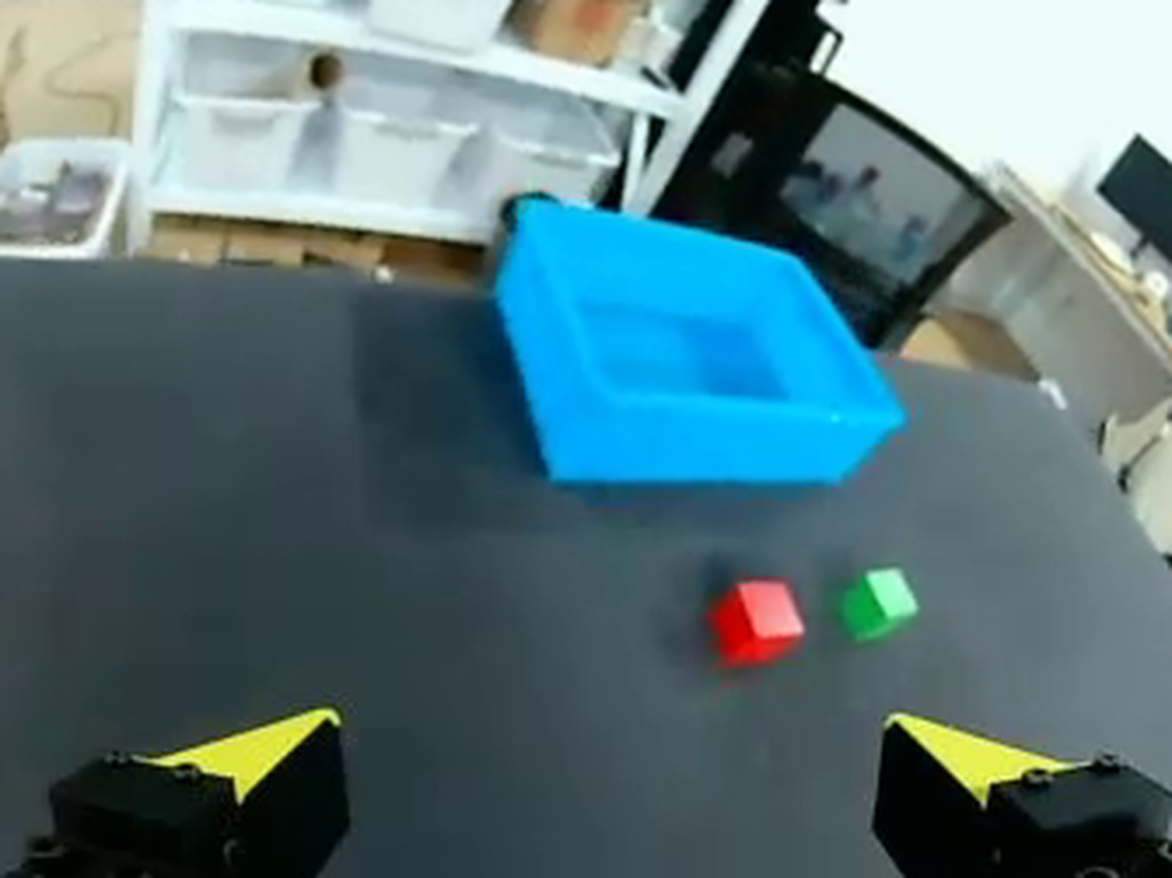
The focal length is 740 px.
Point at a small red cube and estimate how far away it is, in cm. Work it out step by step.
Position in the image: (757, 620)
Opposite edges: (714, 634), (795, 610)
Size in the image = sqrt((795 - 714)**2 + (634 - 610)**2) = 84 px
Actual size ~ 4.2 cm
Depth = focal length * actual size / size in the image = 740 * 4.2 / 84 = 37.0 cm
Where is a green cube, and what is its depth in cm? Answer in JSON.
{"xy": [879, 603], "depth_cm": 39.3}
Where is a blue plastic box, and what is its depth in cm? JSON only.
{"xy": [687, 358], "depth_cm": 51.1}
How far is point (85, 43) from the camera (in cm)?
173.1
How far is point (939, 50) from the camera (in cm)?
209.5
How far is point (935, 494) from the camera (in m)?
0.547
